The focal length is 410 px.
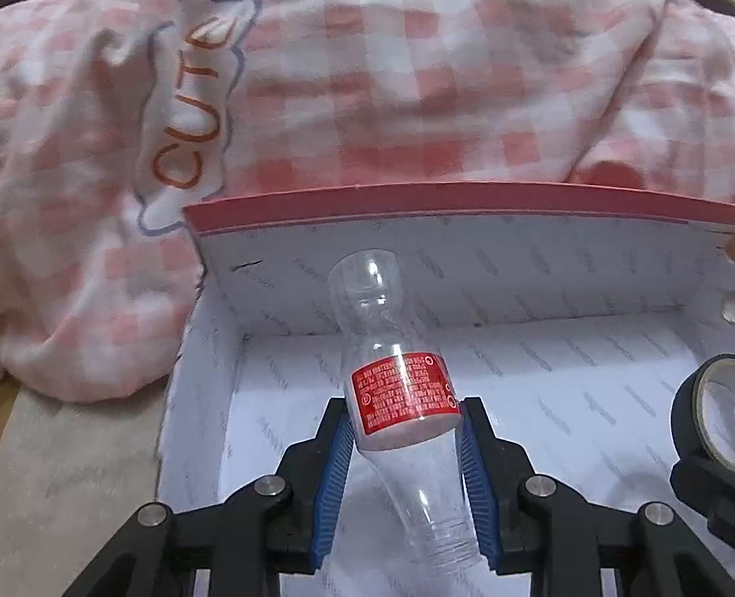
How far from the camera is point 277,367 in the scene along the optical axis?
0.20m

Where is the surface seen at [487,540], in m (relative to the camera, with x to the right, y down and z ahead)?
(0.024, 0.050, 0.070)

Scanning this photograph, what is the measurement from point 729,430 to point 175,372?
0.922 feet

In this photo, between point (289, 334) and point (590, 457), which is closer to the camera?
point (590, 457)

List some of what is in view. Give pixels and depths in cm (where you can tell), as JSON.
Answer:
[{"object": "pink checked quilt", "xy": [394, 60], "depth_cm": 15.2}, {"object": "clear bottle", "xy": [397, 382]}, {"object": "box", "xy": [460, 206], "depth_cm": 15.2}, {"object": "bed", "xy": [65, 494]}]

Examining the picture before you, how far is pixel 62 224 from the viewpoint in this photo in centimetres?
15.9

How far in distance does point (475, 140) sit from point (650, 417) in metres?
0.17

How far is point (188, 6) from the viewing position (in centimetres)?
15.2

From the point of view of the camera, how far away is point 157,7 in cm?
14.2

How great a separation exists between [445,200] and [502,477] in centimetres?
10.4

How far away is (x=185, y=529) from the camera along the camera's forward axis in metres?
0.07

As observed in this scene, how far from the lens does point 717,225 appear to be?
147 mm

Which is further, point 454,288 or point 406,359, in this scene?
point 454,288

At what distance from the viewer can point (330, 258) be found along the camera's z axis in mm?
172

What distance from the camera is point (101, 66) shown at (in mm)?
140

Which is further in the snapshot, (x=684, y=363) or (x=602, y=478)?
(x=684, y=363)

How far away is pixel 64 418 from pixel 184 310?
11.2cm

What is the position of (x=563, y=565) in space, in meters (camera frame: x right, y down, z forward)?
(0.032, 0.045, 0.051)
